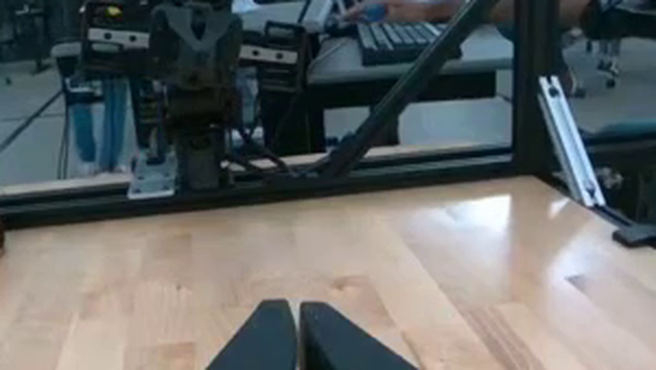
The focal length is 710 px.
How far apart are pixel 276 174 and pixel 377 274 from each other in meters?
0.25

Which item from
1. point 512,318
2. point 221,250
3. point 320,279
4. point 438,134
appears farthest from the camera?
point 438,134

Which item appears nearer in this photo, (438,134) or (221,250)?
(221,250)

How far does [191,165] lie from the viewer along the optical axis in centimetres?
75.8

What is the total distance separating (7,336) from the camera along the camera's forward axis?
1.635ft

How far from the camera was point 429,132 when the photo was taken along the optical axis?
1.04 m

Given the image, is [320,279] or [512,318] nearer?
[512,318]

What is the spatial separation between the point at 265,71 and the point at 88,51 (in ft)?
0.49

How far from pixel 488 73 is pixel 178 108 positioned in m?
0.59

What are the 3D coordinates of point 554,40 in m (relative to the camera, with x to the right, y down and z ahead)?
(0.228, -0.148, 0.770)

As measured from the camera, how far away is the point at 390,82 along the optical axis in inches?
44.46

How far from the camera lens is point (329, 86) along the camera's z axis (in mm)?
1153

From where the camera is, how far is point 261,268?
0.60 meters

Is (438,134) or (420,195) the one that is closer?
(420,195)

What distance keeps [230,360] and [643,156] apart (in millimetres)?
824

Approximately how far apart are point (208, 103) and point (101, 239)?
0.18 meters

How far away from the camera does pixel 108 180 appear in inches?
32.78

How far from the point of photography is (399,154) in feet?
2.79

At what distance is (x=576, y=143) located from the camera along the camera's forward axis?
75.0 cm

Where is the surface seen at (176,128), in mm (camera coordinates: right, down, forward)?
(-165, -61, 749)

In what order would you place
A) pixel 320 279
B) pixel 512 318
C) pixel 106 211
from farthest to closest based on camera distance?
1. pixel 106 211
2. pixel 320 279
3. pixel 512 318

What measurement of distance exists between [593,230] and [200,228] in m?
0.36

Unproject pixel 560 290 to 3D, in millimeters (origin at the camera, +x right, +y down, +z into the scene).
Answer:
(168, 78, 542)
